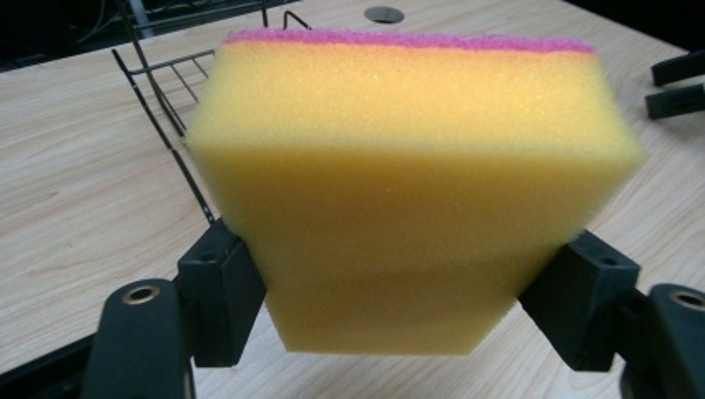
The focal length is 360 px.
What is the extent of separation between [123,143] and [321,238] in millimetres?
276

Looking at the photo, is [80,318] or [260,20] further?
[260,20]

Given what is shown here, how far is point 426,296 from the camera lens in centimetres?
7.8

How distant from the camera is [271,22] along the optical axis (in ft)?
1.351

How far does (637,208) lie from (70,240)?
0.386m

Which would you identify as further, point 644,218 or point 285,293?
point 644,218

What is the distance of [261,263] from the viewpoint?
0.072 metres

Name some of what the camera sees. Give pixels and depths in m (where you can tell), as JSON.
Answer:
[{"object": "sponge", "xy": [406, 192], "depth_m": 0.050}, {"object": "wire rack", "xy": [172, 125]}]

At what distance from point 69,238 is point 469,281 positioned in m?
0.247

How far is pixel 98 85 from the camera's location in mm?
318

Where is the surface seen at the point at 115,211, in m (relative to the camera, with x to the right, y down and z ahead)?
(-0.155, 0.008, 0.234)

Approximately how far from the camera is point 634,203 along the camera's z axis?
267 millimetres

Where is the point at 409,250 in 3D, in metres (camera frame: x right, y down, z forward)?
(0.010, 0.009, 0.063)

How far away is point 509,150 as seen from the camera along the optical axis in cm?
4.5

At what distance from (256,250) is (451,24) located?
0.451 meters

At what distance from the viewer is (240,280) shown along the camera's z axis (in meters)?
0.069

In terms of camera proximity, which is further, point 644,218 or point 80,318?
point 644,218

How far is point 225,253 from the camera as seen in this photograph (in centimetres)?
6.4
